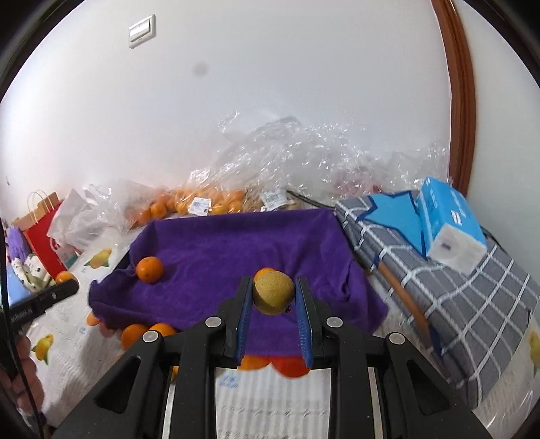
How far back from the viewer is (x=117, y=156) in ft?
1.533

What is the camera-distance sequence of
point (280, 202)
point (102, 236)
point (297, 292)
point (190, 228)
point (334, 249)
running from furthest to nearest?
point (102, 236), point (280, 202), point (190, 228), point (334, 249), point (297, 292)

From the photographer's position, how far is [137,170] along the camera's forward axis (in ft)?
1.605

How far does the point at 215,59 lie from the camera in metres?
0.339

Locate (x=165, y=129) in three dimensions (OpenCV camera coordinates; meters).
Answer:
(-0.273, -0.254, 0.429)

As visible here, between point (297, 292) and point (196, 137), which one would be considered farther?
point (196, 137)

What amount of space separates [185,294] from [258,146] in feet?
1.081

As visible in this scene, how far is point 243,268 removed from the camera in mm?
275

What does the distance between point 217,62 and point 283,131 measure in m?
0.233

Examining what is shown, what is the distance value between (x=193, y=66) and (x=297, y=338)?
0.551 meters

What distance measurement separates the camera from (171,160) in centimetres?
47.0

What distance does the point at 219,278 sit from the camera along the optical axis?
0.864 ft

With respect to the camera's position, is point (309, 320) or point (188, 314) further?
point (188, 314)

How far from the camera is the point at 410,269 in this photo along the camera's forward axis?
0.178m

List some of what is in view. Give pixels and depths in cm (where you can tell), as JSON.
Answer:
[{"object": "blue tissue pack", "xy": [453, 223], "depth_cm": 17.9}, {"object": "grey checked folded cloth", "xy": [456, 296]}, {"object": "small yellow-green fruit", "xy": [273, 290], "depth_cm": 10.7}]

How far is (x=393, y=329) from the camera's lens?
0.174 metres

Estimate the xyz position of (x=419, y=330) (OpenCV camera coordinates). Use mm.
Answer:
(148, 102, 156)

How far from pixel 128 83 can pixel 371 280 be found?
0.705 meters
